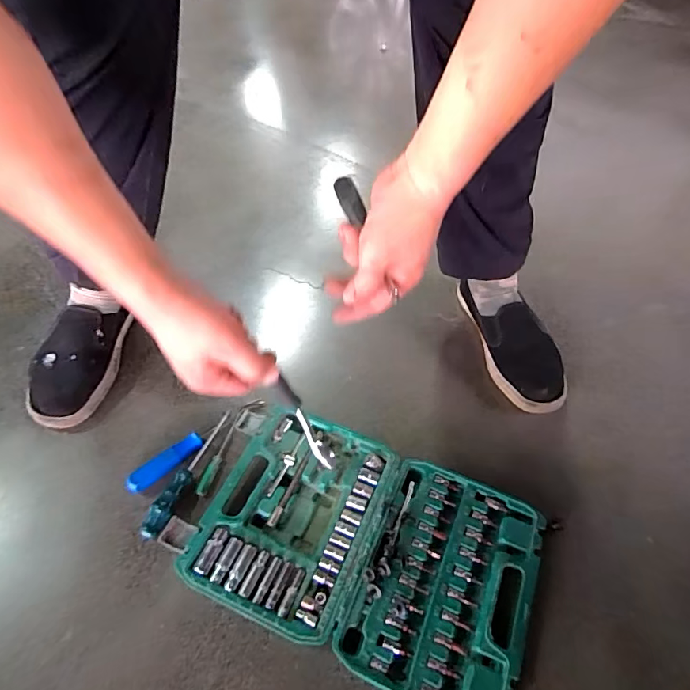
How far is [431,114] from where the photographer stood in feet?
1.150

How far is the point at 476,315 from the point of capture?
72.1 cm

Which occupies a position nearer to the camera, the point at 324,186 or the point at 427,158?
the point at 427,158

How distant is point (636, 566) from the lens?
1.759ft

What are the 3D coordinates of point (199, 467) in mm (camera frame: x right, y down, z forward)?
(-194, 166, 596)

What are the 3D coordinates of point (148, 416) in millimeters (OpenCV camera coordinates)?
(-282, 105, 646)

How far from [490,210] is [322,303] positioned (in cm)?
218.1

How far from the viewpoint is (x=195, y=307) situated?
0.381 metres

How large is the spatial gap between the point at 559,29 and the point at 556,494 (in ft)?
1.756

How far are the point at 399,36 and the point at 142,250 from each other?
2.682 m

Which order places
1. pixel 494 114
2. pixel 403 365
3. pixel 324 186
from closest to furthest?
pixel 494 114, pixel 403 365, pixel 324 186

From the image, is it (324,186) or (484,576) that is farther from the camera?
(324,186)

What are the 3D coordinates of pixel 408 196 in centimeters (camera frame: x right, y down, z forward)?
(5.2, -11.8, 36.3)

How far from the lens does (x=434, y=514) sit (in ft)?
1.797

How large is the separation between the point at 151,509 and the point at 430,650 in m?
0.364

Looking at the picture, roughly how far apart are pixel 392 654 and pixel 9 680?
1.321 ft

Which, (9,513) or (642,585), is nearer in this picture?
(642,585)

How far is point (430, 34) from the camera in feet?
1.718

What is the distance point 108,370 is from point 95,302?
0.327ft

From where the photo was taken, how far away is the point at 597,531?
55.6 cm

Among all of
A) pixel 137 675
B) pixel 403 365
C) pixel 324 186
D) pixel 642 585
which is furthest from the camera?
pixel 324 186

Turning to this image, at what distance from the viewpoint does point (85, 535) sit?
21.68 inches

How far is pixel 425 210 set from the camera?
363 mm
